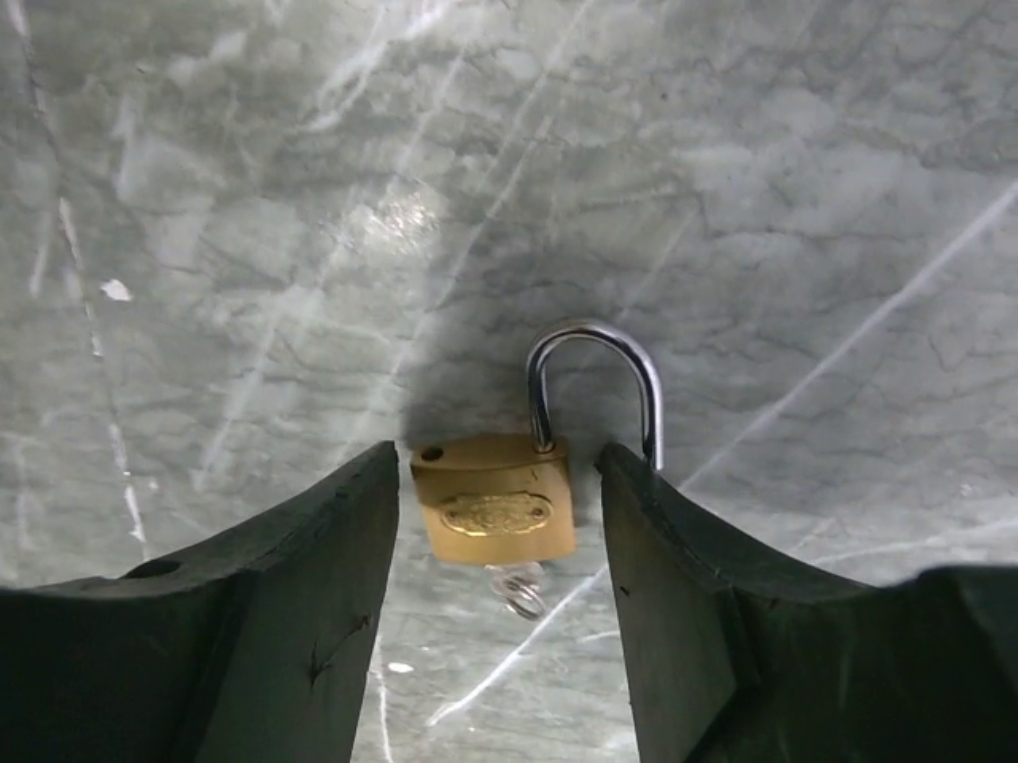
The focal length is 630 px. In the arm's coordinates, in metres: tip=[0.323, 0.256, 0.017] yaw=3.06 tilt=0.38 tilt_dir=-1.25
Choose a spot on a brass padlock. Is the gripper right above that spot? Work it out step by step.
Brass padlock: pixel (493, 491)
Going straight down, the gripper lands at: (498, 455)
Gap right in the picture ~ 0.000 m
Gap up in the picture ~ -0.004 m
Picture right, in the arm's axes = (cos(yaw), sin(yaw)) = (cos(3.06), sin(3.06)) = (-0.997, 0.082)
Picture up, in the arm's axes = (-sin(yaw), cos(yaw)) = (-0.082, -0.997)
Move = gap right * picture right + gap up * picture up = 0.000 * (-0.997, 0.082) + (-0.004) * (-0.082, -0.997) = (0.000, 0.004) m
New position = tip + move = (0.323, 0.256) + (0.000, 0.004) = (0.323, 0.260) m
Distance to move = sqrt(0.000**2 + 0.004**2) = 0.004 m
Lined up (within 0.02 m)? 0.004 < 0.02, so yes
